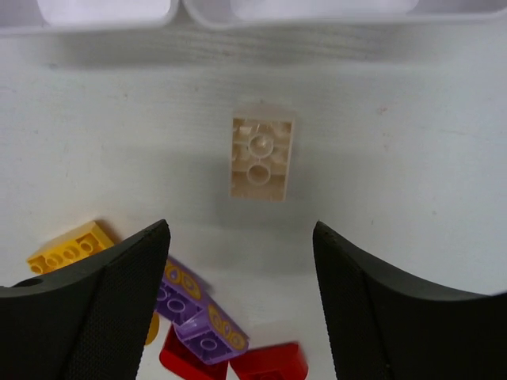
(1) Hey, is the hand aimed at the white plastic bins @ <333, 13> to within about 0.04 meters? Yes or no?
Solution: no
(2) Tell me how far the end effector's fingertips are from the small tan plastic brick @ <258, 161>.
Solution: 0.039 meters
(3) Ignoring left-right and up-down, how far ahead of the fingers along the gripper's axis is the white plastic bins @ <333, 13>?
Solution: 0.078 meters
